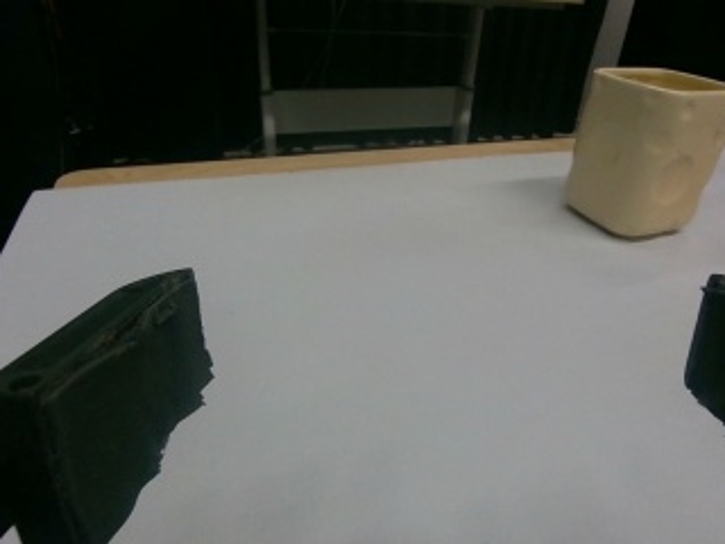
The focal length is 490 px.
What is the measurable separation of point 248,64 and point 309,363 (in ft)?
5.255

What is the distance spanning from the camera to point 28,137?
50.43 inches

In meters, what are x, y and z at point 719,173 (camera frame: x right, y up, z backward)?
(0.386, 0.107, -0.502)

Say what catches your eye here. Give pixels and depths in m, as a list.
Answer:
- cup (651, 148): 0.321 m

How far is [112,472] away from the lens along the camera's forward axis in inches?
2.63

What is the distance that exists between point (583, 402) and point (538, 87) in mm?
2400

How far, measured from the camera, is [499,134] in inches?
93.70

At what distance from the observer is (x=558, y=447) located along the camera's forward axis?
20.3 cm

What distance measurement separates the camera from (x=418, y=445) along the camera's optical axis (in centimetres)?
20.4

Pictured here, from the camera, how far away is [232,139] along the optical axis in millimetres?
1740

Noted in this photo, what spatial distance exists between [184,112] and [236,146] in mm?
201

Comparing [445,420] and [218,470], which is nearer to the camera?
[218,470]

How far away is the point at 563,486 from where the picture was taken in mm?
187

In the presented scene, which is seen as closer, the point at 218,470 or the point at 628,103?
the point at 218,470

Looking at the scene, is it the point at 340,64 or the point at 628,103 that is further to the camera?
the point at 340,64

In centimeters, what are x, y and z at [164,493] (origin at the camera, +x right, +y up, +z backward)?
(-7.2, -8.1, -18.5)

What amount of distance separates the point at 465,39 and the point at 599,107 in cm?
162.2

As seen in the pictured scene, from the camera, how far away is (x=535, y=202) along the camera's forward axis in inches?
16.41
